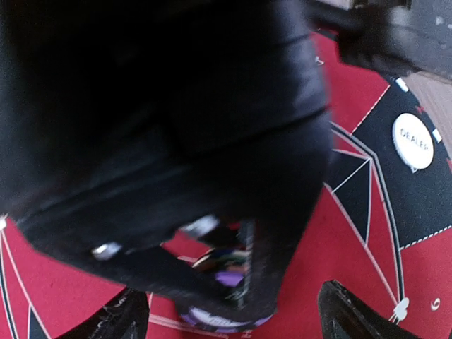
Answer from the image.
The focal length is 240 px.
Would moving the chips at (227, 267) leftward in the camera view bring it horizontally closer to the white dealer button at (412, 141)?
no
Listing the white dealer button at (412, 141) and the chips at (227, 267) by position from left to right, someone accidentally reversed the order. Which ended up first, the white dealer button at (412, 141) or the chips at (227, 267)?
the white dealer button
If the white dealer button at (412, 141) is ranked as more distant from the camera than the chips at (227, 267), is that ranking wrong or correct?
correct
